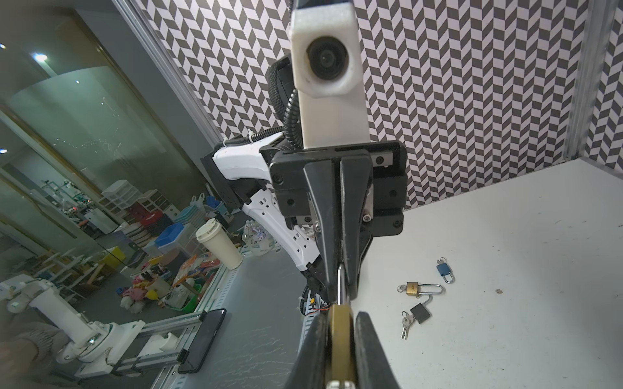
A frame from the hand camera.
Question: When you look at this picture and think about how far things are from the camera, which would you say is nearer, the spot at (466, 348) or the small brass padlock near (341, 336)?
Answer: That's the small brass padlock near (341, 336).

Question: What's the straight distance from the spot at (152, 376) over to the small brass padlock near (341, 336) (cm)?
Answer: Just about 94.0cm.

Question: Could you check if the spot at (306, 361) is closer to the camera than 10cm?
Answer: Yep

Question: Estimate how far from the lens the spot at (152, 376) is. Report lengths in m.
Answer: I'd say 0.673m.

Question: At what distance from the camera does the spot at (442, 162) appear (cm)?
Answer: Somewhere near 71.0cm.

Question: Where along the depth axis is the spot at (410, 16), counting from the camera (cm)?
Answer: 50.9cm, roughly.

